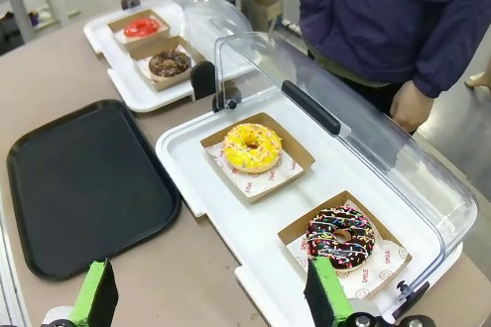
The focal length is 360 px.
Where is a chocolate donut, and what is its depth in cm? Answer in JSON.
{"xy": [346, 223], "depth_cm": 46.3}
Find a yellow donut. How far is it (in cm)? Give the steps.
Pixel: (251, 146)
Edges: (224, 148), (281, 148)
Size in the image = 281 - 224 = 57 px
Actual size: about 9.0 cm
Distance from the camera = focal length * actual size / size in the image = 360 * 9.0 / 57 = 56.8 cm
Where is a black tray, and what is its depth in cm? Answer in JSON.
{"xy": [92, 190], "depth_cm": 58.7}
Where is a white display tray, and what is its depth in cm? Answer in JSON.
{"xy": [249, 226], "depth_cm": 51.1}
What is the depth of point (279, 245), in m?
0.480
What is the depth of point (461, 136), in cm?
172.6
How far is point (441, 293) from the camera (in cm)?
42.9
